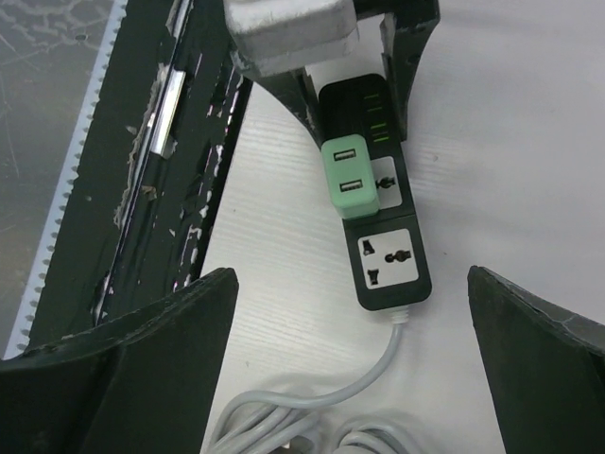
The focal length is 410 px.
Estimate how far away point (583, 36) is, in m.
0.301
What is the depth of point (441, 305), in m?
0.286
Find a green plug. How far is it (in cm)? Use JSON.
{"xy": [346, 158], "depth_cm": 22.7}
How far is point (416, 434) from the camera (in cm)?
27.7
